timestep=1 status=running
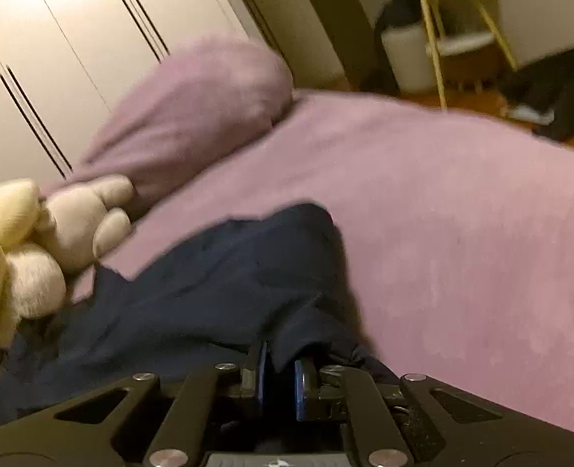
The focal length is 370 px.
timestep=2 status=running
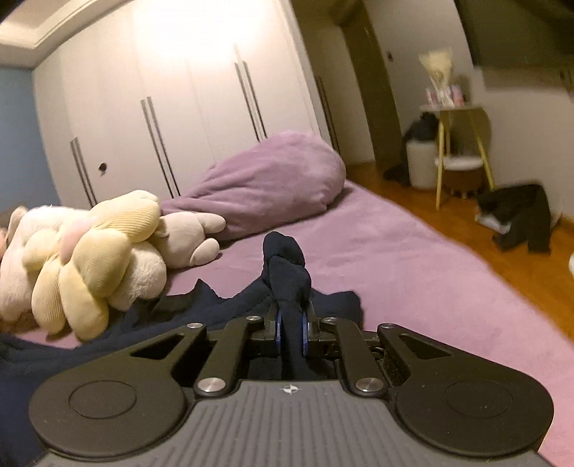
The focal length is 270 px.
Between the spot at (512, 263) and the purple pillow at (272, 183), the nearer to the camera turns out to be the purple pillow at (272, 183).
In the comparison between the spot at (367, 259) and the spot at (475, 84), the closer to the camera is the spot at (367, 259).
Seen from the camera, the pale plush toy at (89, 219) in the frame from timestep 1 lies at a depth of 569 mm.
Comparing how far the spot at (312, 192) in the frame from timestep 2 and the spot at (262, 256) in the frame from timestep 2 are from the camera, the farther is the spot at (312, 192) in the frame from timestep 2.
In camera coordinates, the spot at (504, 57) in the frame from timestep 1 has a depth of 1500 mm.
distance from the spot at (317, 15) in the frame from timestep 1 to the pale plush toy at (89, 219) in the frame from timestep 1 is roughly 3367 mm
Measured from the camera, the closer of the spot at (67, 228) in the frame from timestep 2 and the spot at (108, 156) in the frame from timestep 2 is the spot at (67, 228) in the frame from timestep 2.
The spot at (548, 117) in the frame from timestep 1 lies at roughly 1110 mm from the camera.
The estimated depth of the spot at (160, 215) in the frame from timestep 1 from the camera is 574 mm.
